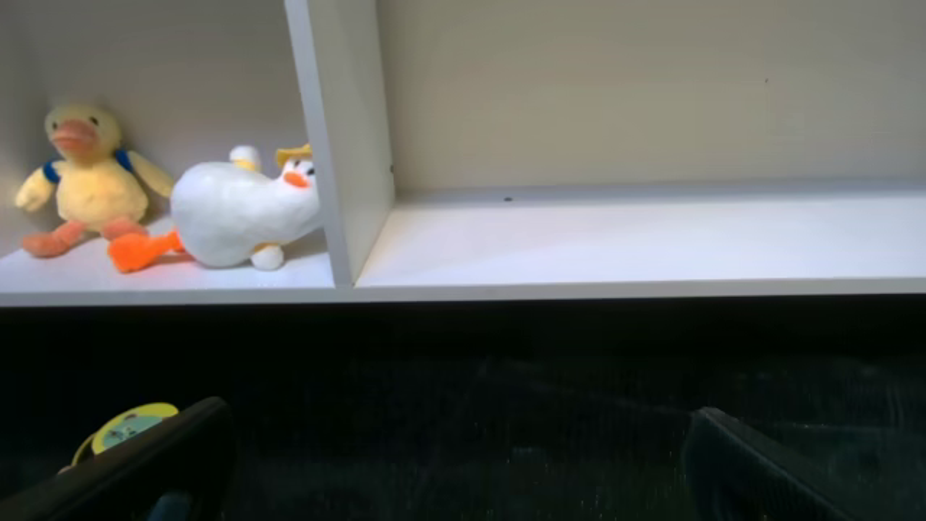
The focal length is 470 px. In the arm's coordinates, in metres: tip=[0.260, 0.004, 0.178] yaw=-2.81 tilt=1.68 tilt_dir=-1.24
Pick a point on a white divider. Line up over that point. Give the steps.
White divider: pixel (340, 138)
Going straight down, the gripper lands: below the image
Error right in the image ≈ -0.096 m
Error up in the image ≈ 0.230 m
Image right, in the arm's axes = (cos(yaw), sin(yaw)) = (cos(-2.81), sin(-2.81)) = (-0.946, -0.326)
Image up, in the arm's axes = (-sin(yaw), cos(yaw)) = (0.326, -0.946)
Move = error right × image right + error up × image up = -0.096 × (-0.946, -0.326) + 0.230 × (0.326, -0.946) = (0.166, -0.186) m
Target = tip + move = (0.260, 0.004) + (0.166, -0.186) = (0.426, -0.182) m
Length of the move = √(0.166² + (-0.186)²) = 0.249 m
Lined up to begin with (within 0.02 m)? 0.249 ≥ 0.02, so no
